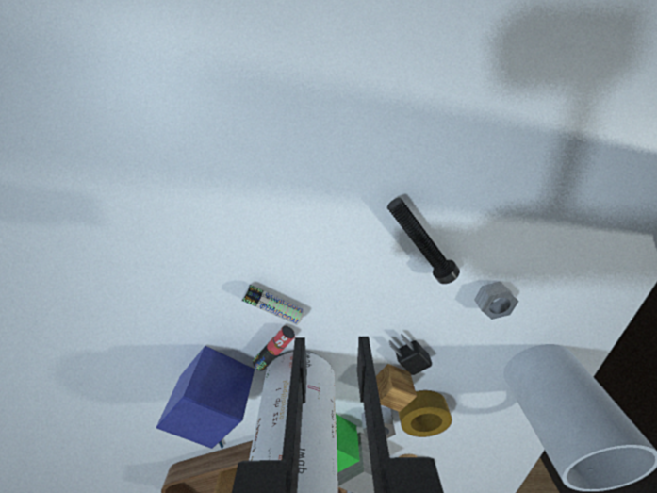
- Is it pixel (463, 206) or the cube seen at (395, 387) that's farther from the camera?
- The cube seen at (395, 387) is the more distant one.
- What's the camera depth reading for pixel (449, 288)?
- Approximately 25.9 cm.
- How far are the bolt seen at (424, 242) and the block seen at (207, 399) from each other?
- 21.0 cm or so.
